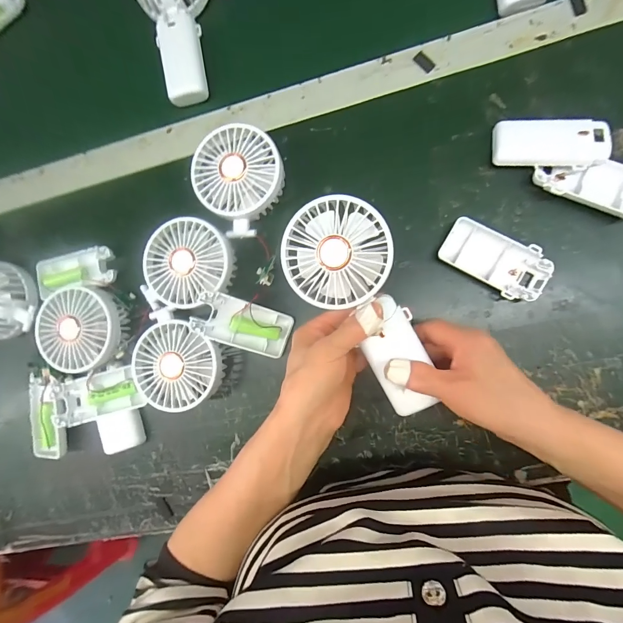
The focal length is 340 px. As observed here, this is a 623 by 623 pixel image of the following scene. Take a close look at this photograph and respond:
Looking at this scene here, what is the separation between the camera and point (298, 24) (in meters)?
0.45

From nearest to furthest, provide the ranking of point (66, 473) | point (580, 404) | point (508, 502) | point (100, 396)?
point (508, 502) → point (580, 404) → point (100, 396) → point (66, 473)

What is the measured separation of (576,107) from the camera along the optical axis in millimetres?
331

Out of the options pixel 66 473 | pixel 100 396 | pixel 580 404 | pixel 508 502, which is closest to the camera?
pixel 508 502

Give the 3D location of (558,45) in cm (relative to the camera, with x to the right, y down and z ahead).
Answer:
(23.9, -25.7, 33.1)

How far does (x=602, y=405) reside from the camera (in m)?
0.31

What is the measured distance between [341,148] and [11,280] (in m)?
0.39

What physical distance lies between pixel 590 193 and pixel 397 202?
0.17 metres

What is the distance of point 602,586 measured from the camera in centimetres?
17.5

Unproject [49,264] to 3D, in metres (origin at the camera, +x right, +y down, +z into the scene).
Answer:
(-0.297, -0.054, 0.390)

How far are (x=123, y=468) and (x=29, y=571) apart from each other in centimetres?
111.7

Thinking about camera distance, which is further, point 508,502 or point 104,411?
point 104,411

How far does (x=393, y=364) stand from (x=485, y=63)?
30.9cm

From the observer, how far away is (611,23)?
1.056 ft

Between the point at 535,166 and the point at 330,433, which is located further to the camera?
the point at 535,166

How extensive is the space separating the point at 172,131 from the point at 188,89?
50mm

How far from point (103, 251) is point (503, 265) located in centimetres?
41.2

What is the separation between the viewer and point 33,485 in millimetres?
400

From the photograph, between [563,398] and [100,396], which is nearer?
[563,398]

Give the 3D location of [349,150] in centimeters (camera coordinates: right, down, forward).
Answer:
(3.9, -16.5, 35.1)

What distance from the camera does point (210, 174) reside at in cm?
34.3

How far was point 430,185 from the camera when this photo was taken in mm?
339

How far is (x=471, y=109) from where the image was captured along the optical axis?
1.098 ft
